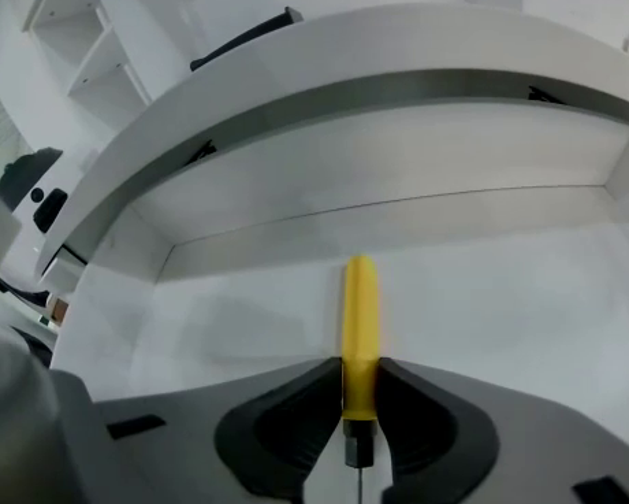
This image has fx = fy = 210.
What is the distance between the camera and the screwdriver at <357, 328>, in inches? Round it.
4in
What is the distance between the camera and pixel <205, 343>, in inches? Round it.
6in
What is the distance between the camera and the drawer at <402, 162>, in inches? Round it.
5in
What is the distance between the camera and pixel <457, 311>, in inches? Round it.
4in
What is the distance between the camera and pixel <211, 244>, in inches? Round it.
8in
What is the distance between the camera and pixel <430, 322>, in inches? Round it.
4in
